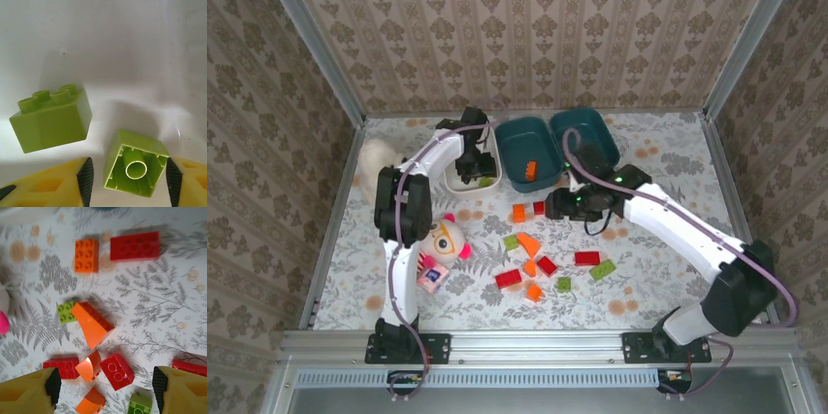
Question: how far forward along the gripper's axis is the white tray @ x=169, y=48 relative to the finger tips
I need it in cm. A rough figure will do. Reply in plain English.
Answer: 4 cm in the pointing direction.

Question: Relative to the TCP, is the white tray @ x=169, y=48 off to the right? (Y/N)
Answer: Y

Question: vertical gripper-frame offset to the white tray @ x=169, y=48? I need it in cm. A rough figure will do. Reply in plain English.
Answer: I'd say 6 cm up.

Question: Camera distance of the light green lego @ x=136, y=161? I need it in cm. A rough figure will do. Reply in plain English.
Answer: About 10 cm.

